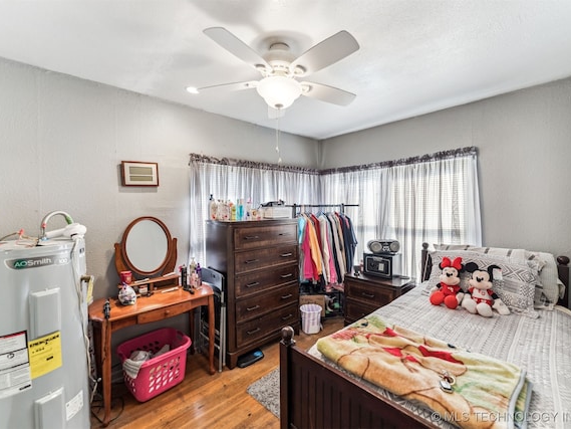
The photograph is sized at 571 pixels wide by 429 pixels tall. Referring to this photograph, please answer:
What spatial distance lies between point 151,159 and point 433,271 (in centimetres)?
285

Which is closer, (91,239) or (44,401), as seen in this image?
(44,401)

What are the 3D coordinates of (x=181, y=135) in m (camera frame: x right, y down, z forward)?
(-1.06, -0.81, 2.63)

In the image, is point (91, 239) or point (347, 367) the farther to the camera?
point (91, 239)

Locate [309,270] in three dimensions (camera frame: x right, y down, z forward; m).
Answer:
(0.30, 0.68, 3.06)

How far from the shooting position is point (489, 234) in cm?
241

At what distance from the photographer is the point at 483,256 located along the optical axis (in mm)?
2042

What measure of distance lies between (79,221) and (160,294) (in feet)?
2.88

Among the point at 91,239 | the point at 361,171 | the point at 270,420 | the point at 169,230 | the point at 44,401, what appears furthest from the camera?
the point at 361,171

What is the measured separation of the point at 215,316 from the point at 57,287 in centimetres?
132

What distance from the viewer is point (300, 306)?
9.97ft

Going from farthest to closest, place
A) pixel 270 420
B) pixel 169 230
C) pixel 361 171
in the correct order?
pixel 361 171 → pixel 169 230 → pixel 270 420

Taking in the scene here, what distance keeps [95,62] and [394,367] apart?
2658mm

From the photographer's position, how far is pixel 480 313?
69.6 inches

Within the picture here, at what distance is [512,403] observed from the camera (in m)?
0.87

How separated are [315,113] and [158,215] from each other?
6.50 ft

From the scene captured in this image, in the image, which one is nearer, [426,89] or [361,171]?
[426,89]

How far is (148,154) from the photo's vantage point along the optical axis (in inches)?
96.1

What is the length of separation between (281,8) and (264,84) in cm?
37

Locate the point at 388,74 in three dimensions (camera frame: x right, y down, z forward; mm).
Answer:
(835, -1120, 1991)

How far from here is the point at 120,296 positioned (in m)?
2.01

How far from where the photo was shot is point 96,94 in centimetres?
218

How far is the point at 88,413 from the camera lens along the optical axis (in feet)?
5.51
